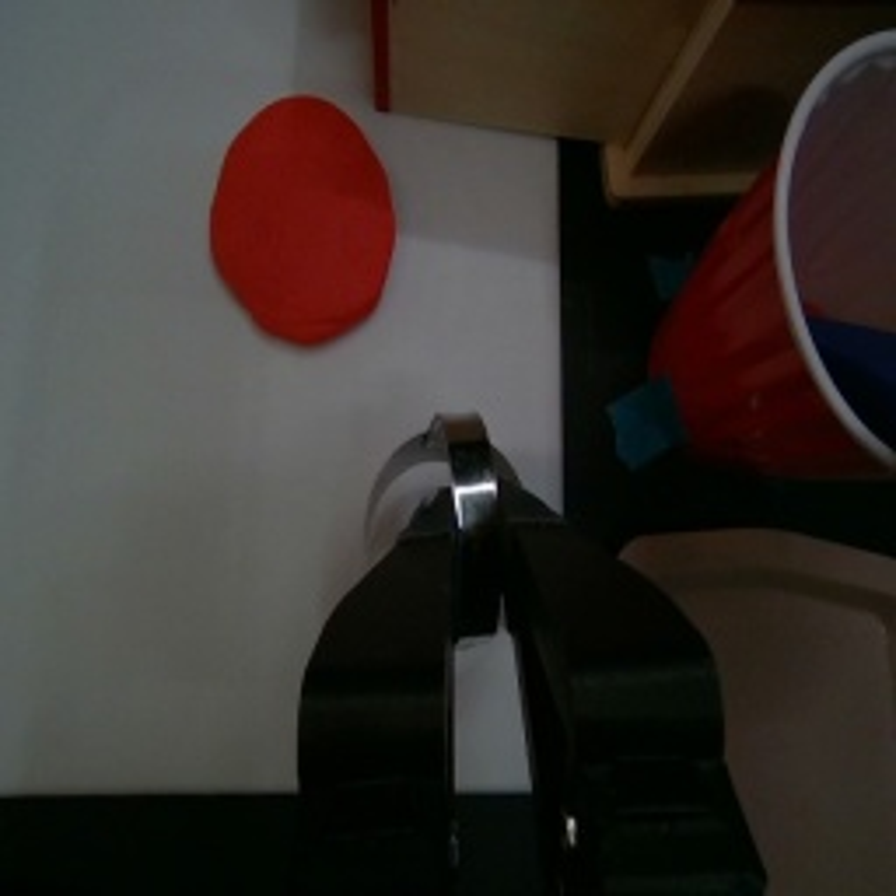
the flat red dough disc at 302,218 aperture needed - 3 inches
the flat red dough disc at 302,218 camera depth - 9 inches
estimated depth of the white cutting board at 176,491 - 9 inches
